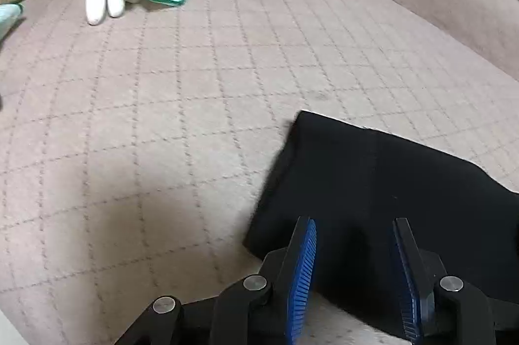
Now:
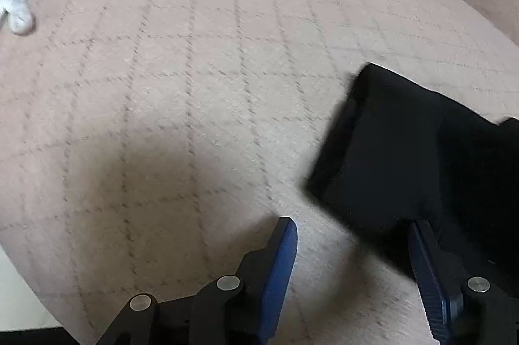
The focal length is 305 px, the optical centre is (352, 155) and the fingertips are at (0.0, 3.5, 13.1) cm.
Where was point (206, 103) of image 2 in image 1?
[151, 171]
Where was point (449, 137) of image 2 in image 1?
[387, 170]
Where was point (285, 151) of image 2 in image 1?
[224, 209]
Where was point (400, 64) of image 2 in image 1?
[341, 99]
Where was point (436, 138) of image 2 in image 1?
[373, 173]
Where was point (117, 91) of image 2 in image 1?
[75, 167]
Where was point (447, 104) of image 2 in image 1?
[382, 139]
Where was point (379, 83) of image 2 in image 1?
[311, 130]
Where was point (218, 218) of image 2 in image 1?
[170, 277]
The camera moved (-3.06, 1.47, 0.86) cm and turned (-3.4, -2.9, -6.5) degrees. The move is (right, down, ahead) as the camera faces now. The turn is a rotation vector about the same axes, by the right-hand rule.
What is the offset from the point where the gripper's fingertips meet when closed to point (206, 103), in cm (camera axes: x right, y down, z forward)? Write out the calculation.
In image 1: (151, 171)
Lens distortion: too large to triangulate
Estimated depth ≈ 14.2 cm
Right of the camera ≈ -7.5 cm
Down from the camera ≈ -2.7 cm
From the fingertips = (right, down, depth) − fingertips = (-7.5, -2.7, 14.2) − (0.0, 3.5, 13.1) = (-7.5, -6.2, 1.1) cm
Between the fingers? no
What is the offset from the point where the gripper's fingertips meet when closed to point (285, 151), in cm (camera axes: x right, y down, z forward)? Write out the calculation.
In image 1: (224, 209)
Lens distortion: too large to triangulate
Estimated depth ≈ 15.0 cm
Right of the camera = (x − centre x) × depth / focal length = (285 − 352) × 15.0 / 305 = -3.3 cm
Down from the camera = (y − centre y) × depth / focal length = (151 − 155) × 15.0 / 305 = -0.2 cm
From the fingertips = (right, down, depth) − fingertips = (-3.3, -0.2, 15.0) − (0.0, 3.5, 13.1) = (-3.3, -3.7, 1.9) cm
Between the fingers? no
